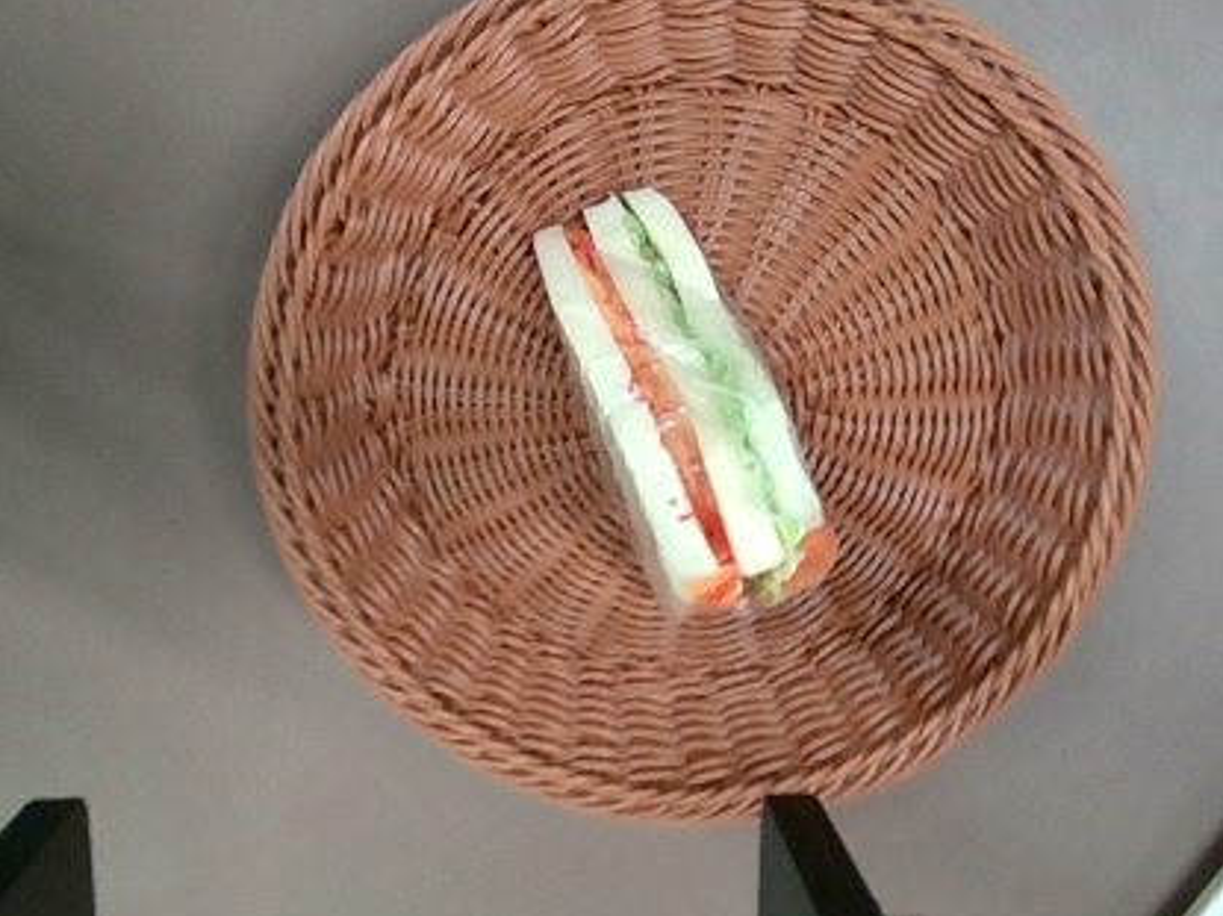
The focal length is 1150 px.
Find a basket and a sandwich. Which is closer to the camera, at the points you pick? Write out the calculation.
Basket: pixel (947, 304), depth: about 39.6 cm
Sandwich: pixel (676, 404), depth: about 32.9 cm
Comparison: 32.9 < 39.6
Closer to the camera: sandwich
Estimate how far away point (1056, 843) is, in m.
0.465
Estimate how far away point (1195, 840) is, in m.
0.461
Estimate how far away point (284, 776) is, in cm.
47.7
